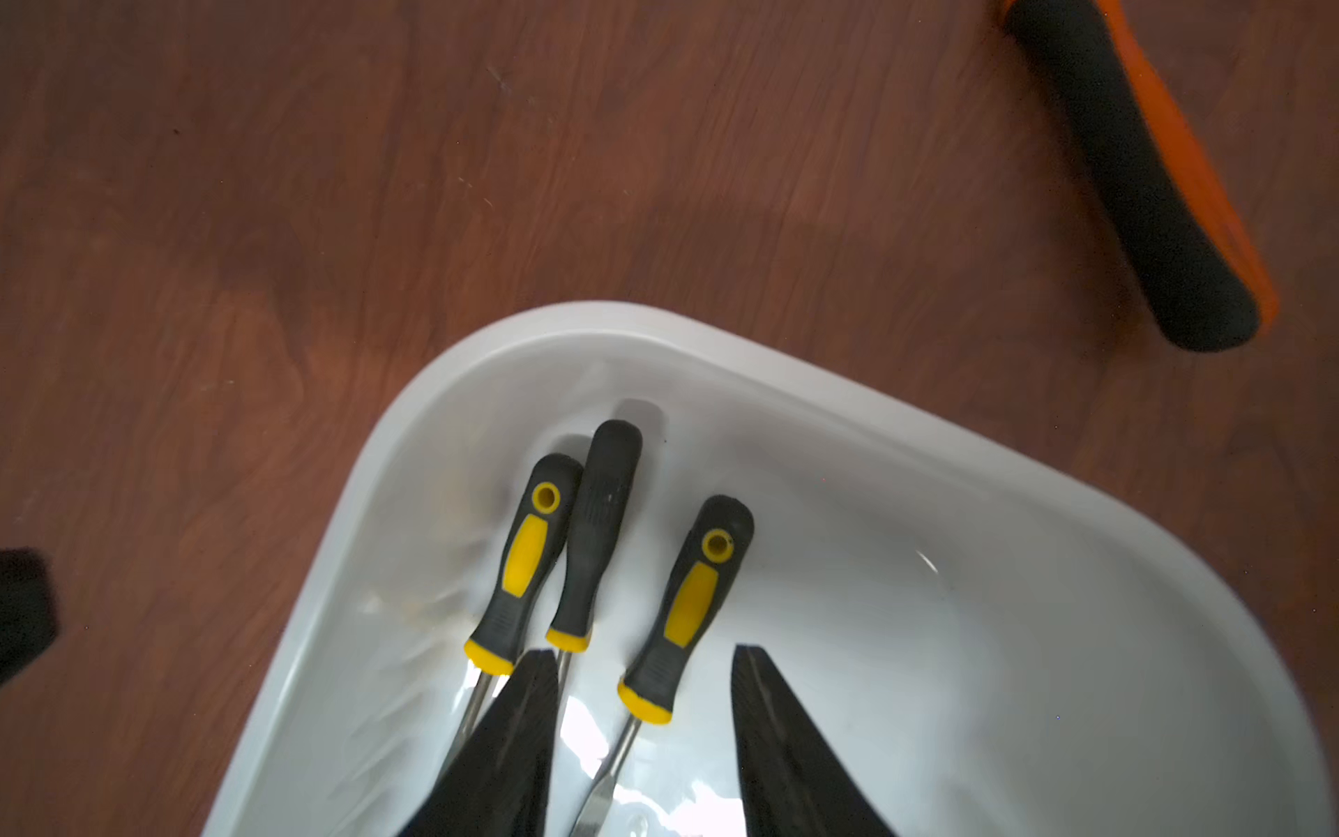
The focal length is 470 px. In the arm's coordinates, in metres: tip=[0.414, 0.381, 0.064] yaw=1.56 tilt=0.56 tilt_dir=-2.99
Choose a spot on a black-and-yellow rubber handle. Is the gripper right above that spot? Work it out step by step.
Black-and-yellow rubber handle: at (1192, 257)
Spot straight below the gripper: (668, 625)
Offset right in the image ≈ 0.124 m
Offset up in the image ≈ 0.085 m
Image right, in the arm's axes = (cos(yaw), sin(yaw)) = (cos(1.56), sin(1.56)) = (0.011, 1.000)
Image up, in the arm's axes = (-sin(yaw), cos(yaw)) = (-1.000, 0.011)
Move = offset right · image right + offset up · image up = 0.124 · (0.011, 1.000) + 0.085 · (-1.000, 0.011) = (-0.084, 0.125) m
New position = tip + move = (0.414, 0.381) + (-0.084, 0.125) = (0.330, 0.506) m
Length of the move = √((-0.084)² + 0.125²) = 0.151 m
Lined up (within 0.02 m)? 0.151 ≥ 0.02, so no
